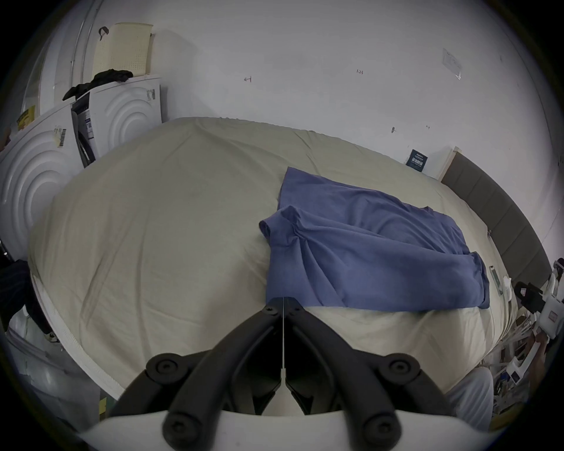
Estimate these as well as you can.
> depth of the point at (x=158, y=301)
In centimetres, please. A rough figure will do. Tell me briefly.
In this image, the depth of the point at (x=158, y=301) is roughly 15 centimeters.
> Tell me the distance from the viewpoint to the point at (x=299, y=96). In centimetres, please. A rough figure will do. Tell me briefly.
Looking through the camera, the point at (x=299, y=96) is about 79 centimeters away.
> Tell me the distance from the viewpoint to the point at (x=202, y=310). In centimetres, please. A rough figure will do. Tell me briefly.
In camera coordinates, the point at (x=202, y=310) has a depth of 16 centimeters.
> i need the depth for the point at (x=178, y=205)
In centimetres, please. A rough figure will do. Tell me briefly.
The point at (x=178, y=205) lies at roughly 26 centimeters from the camera.
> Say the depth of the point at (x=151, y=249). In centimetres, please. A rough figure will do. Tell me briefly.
The camera sees the point at (x=151, y=249) at a depth of 19 centimeters.
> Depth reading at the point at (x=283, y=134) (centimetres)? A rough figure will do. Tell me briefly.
The point at (x=283, y=134) is at a depth of 67 centimeters.
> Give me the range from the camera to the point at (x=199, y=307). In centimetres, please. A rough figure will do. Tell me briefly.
Looking through the camera, the point at (x=199, y=307) is about 16 centimeters away.
